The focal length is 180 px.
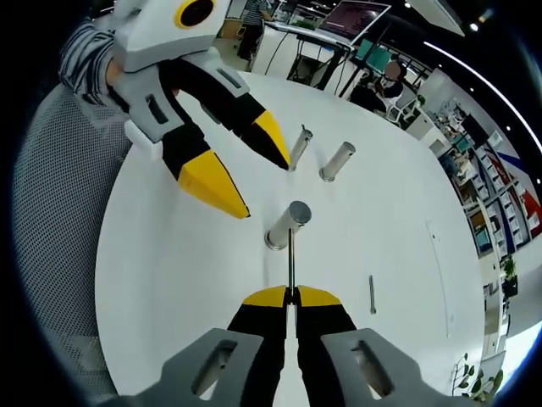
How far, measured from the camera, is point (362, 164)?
0.316 m

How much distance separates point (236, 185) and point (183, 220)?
0.074m

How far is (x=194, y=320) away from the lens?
0.401ft

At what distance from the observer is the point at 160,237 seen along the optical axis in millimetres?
146

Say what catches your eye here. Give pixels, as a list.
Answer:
- cotter pin (290, 259)

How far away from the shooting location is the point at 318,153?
282 millimetres

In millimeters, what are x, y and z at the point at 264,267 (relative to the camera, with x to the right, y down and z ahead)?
(-17, 59, 169)

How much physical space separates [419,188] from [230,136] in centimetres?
47.4

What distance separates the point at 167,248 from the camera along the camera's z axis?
14.4 centimetres

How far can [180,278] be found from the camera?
5.37 inches

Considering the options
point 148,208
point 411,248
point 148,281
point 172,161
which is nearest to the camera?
point 172,161

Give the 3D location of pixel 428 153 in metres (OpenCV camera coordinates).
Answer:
(0.720, -0.267, 0.638)

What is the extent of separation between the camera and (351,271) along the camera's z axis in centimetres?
19.7

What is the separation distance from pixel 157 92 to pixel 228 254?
149 millimetres

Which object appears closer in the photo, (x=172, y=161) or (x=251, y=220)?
(x=172, y=161)

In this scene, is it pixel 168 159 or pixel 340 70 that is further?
pixel 340 70

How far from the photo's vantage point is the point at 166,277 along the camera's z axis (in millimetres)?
131

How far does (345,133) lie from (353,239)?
0.250 metres
